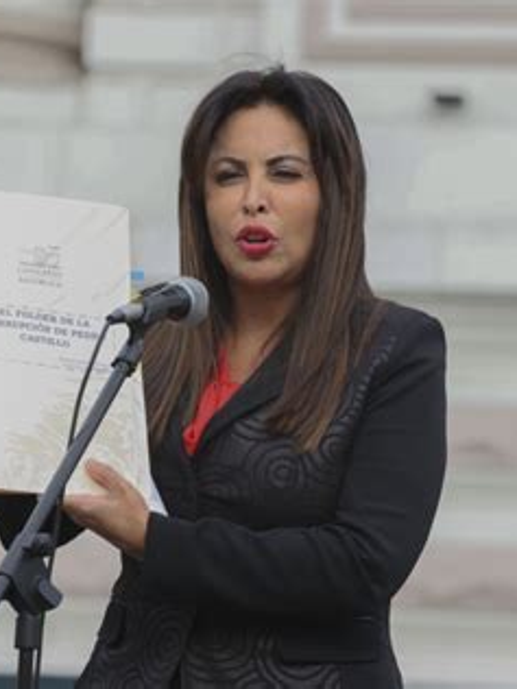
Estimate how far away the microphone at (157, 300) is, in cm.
793.0
